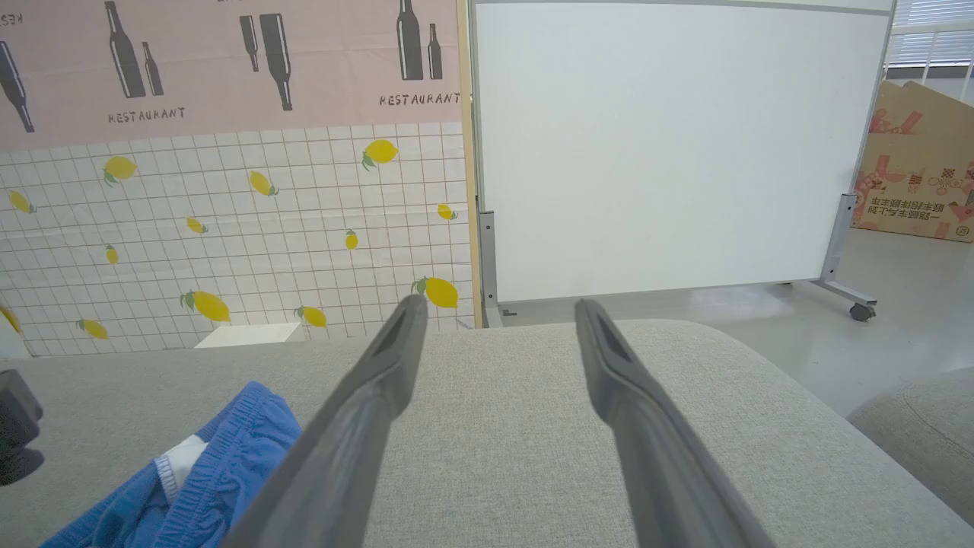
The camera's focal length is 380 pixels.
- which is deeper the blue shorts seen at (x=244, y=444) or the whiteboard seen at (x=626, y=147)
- The whiteboard.
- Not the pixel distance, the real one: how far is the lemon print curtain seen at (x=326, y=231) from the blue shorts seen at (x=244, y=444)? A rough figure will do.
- Approximately 0.74m.
